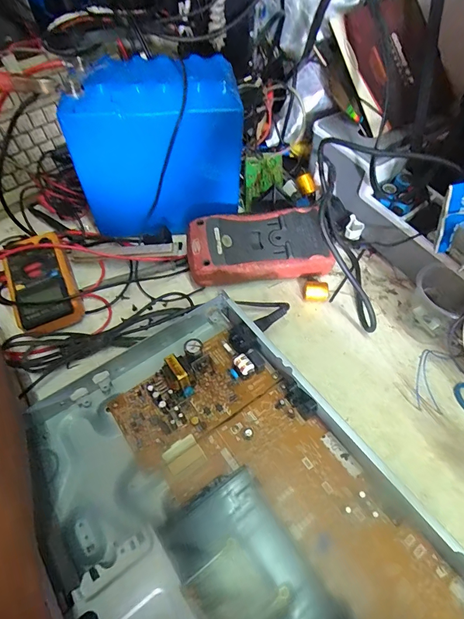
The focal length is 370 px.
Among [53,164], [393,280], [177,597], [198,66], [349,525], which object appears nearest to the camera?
[177,597]

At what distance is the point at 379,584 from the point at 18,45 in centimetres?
63.9

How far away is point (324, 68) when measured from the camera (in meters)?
0.46

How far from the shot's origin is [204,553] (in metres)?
0.26

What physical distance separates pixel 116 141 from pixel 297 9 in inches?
11.06

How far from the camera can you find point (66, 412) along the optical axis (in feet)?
1.13

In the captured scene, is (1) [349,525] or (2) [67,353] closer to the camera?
(1) [349,525]

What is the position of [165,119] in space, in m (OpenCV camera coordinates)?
(-0.067, -0.192, 0.370)

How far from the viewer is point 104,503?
0.30m

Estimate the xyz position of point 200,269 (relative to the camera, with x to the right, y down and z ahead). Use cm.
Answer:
(-3.5, -4.4, 40.4)

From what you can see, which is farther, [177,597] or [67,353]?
[67,353]

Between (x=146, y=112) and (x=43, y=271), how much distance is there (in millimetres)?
199

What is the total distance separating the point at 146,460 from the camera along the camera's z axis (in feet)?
1.02

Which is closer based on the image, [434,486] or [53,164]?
[434,486]

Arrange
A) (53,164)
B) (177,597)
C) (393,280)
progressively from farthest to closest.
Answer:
(53,164) → (393,280) → (177,597)

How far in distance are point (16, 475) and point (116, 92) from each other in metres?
0.34

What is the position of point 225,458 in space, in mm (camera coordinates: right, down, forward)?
(-6, 128, 313)

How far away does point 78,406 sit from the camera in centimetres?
34.5

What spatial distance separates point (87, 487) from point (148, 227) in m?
0.30

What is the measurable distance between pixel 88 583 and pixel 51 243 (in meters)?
0.33

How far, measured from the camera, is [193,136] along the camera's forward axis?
375 millimetres

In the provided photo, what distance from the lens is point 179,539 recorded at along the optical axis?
0.26 m

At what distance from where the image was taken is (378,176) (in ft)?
1.37
